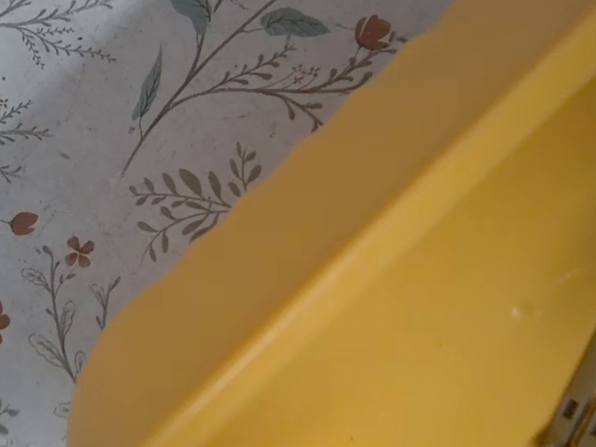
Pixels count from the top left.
### Can you tell how far point (x=293, y=25) is from the camera, in millimeters?
Roughly 210 millimetres.

### What's the depth of point (x=128, y=82) in this frame, in millimeters?
Close to 205 millimetres.

### If you stretched a string from point (x=488, y=331) straight to point (x=128, y=82), how long would it be, in millimeters?
About 137 millimetres apart.

### Of point (x=34, y=193) and point (x=423, y=438), which one is farther from the camera?
Probably point (x=34, y=193).

### ok so point (x=564, y=401) and point (x=278, y=140), which one is further away from the camera in this shot
Point (x=278, y=140) is the more distant one.

### I want to know how far point (x=488, y=331) is from the camera. Measure in millimeters.
About 161 millimetres.

### how far is point (x=34, y=193) from point (x=293, y=25) in real life
Measure in millimeters.
Estimated: 115 millimetres.

